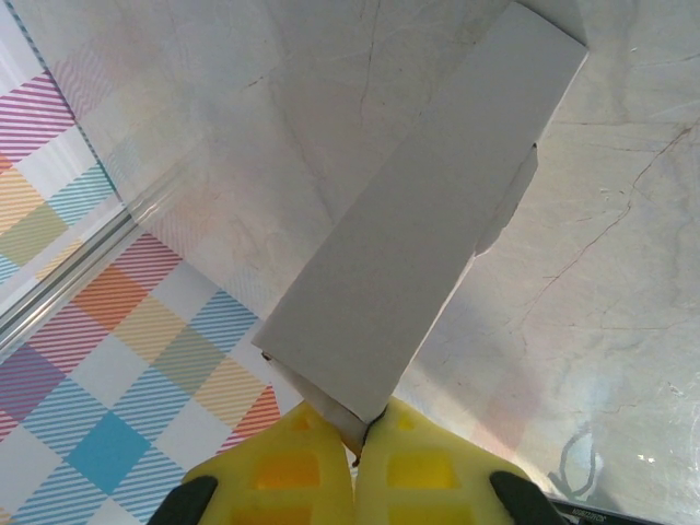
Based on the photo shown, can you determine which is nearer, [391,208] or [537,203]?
[391,208]

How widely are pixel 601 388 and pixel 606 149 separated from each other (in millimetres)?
179

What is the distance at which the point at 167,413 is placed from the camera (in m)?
0.685

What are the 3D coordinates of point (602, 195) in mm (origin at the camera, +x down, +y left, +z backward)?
(-26, -99, -164)

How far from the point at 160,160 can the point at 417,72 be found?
33.4cm

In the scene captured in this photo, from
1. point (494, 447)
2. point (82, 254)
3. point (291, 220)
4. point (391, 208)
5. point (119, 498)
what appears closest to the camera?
point (391, 208)

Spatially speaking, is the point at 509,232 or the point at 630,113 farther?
the point at 509,232

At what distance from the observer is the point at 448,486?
2.52 inches

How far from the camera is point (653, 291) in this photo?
184 millimetres

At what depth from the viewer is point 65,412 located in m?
0.656

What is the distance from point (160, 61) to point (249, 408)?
22.45 inches

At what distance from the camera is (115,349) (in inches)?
27.64

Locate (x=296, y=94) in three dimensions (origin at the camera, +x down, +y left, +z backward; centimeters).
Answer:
(-8.9, 2.5, -22.6)

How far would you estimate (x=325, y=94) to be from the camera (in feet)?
0.701

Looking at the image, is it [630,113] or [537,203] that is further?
[537,203]

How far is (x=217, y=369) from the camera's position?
723 mm

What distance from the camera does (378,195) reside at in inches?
3.89

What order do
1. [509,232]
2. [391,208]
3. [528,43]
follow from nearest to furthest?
[391,208]
[528,43]
[509,232]

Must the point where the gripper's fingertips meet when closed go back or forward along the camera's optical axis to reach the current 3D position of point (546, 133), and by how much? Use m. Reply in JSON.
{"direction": "forward", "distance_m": 0.066}

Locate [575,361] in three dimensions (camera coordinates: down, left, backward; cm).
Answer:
(5.9, -14.1, -26.0)

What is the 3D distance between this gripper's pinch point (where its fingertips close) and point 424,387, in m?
0.400

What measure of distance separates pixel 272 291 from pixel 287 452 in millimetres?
478

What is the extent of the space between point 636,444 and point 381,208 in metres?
0.305

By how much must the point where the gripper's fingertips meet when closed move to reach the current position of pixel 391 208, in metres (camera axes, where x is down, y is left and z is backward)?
(-0.048, -0.009, -0.005)

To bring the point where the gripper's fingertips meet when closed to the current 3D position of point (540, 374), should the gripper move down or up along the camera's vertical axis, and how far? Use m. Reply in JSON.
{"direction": "down", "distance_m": 0.042}

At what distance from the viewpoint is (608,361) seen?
24.0 cm

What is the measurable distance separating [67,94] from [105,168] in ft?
0.489
